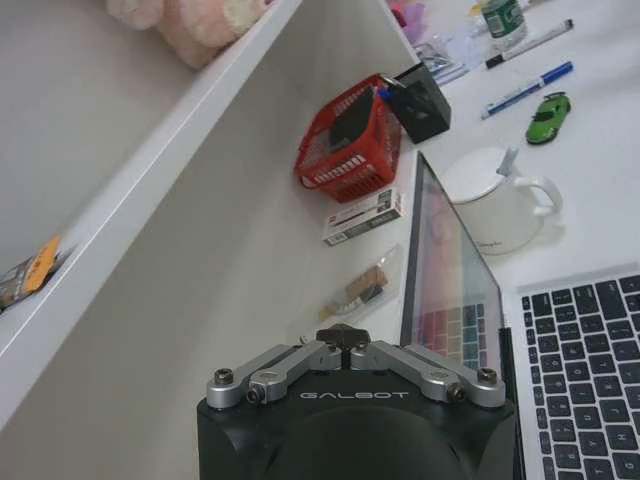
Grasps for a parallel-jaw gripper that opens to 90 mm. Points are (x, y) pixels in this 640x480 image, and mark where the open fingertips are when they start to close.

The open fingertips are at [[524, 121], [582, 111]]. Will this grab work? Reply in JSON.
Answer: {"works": true}

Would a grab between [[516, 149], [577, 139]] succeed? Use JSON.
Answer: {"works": false, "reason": "slips"}

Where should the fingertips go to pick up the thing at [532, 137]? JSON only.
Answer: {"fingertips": [[521, 127], [582, 111]]}

